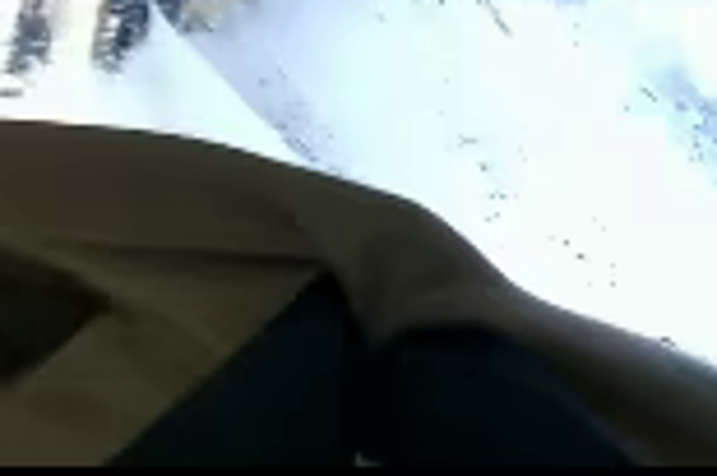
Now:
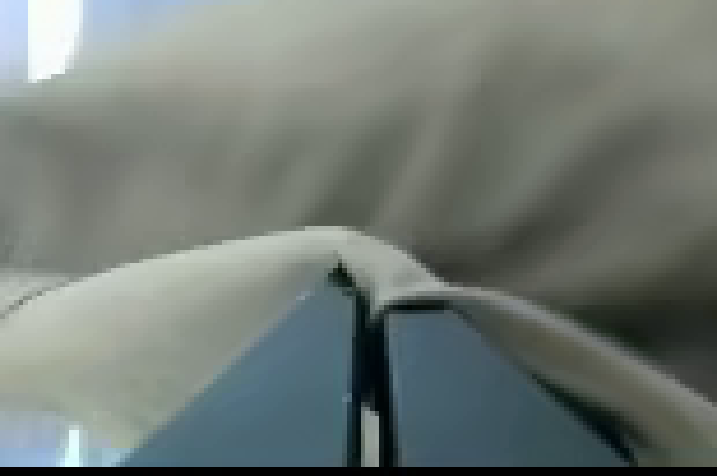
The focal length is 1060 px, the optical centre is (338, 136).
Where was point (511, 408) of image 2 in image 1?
on the gripper
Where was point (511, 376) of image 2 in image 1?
on the gripper
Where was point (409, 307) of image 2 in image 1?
on the gripper
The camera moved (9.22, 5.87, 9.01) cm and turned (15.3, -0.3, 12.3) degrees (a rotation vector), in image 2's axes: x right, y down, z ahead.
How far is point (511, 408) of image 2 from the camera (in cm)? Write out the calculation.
Match in image 1: it moves with the camera, so can't triangulate
Depth by eye: about 11.4 cm
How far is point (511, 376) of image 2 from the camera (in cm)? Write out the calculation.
Match in image 1: it moves with the camera, so can't triangulate
Depth by eye: about 12.2 cm
